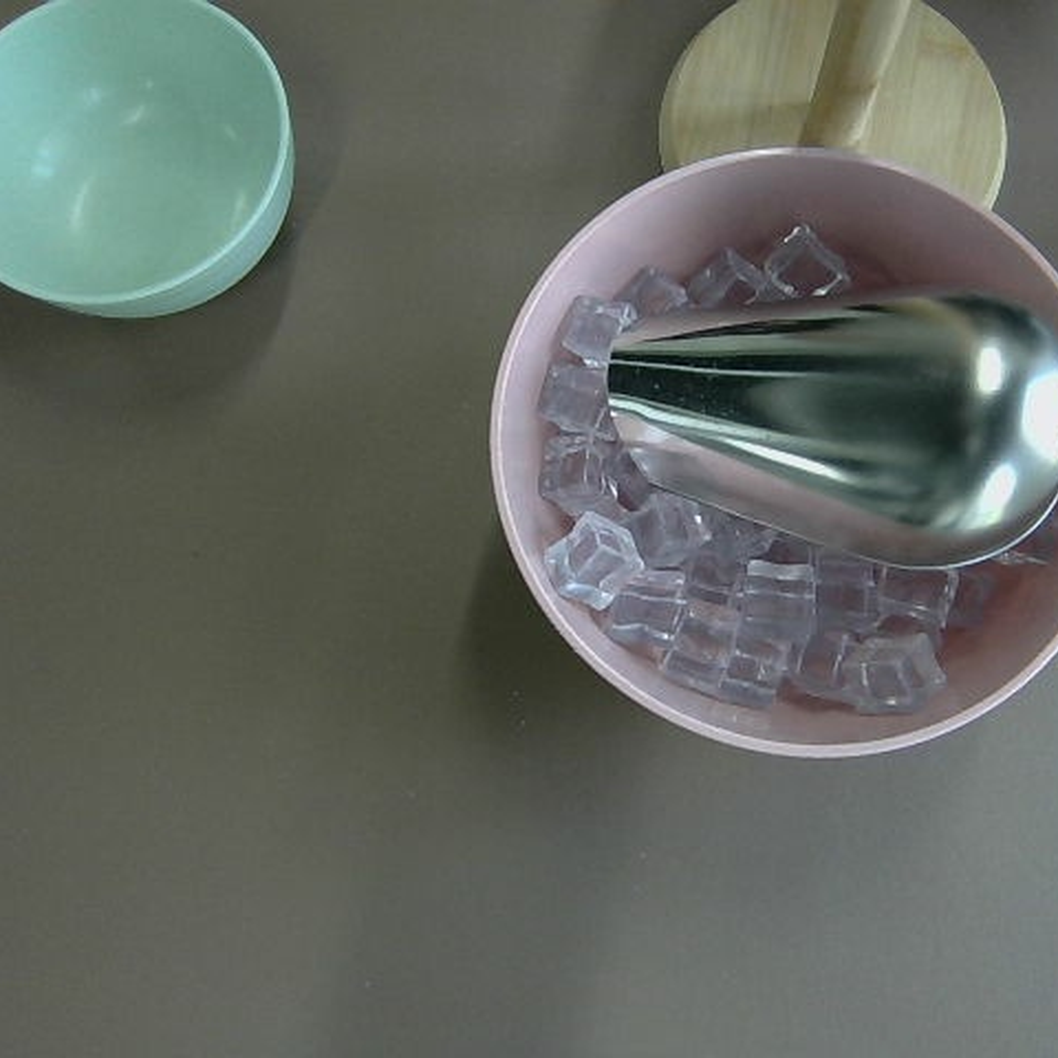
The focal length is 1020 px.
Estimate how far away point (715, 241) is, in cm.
36.9
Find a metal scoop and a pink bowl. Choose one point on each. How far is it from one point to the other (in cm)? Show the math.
Metal scoop: at (907, 430), depth ≈ 30.1 cm
Pink bowl: at (907, 232), depth ≈ 35.7 cm
Offset across the image ≈ 7.6 cm
Depth offset = 35.7 - 30.1 = 5.6 cm
Total distance = √(offset across the image² + depth offset²) = √(7.6² + 5.6²) = 9.4 cm
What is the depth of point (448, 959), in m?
0.372
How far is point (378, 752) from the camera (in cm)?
38.8
